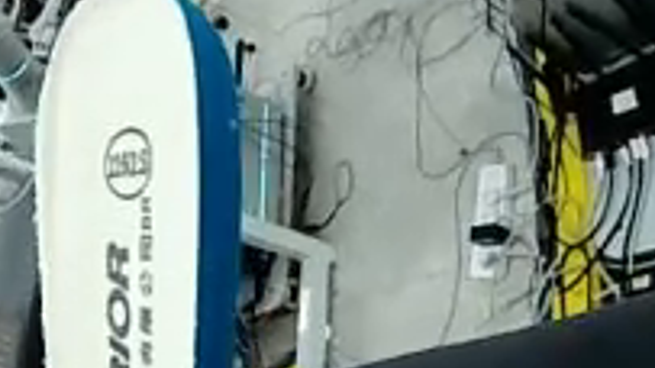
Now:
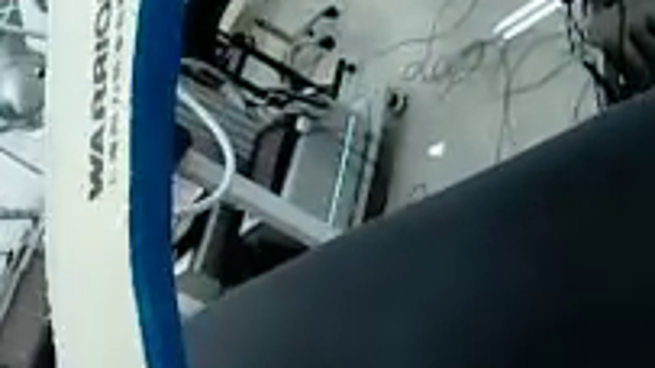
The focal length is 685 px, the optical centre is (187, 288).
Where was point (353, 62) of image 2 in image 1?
[252, 42]
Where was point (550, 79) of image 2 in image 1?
[460, 47]
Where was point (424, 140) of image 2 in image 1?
[339, 117]
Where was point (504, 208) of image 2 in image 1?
out of view
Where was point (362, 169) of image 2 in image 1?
[283, 155]
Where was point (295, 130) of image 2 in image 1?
hidden
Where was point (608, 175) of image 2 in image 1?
out of view
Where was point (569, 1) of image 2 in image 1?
out of view
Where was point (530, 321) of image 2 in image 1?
out of view
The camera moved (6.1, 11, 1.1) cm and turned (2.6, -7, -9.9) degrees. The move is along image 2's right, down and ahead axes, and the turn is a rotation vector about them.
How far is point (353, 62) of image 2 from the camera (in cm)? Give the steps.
Same point in image 1: (252, 42)
Lens distortion: too large to triangulate
Depth by eye ~ 247.9 cm
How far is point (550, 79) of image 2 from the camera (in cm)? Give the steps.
Same point in image 1: (460, 47)
Lens distortion: too large to triangulate
Depth by eye ~ 136.3 cm
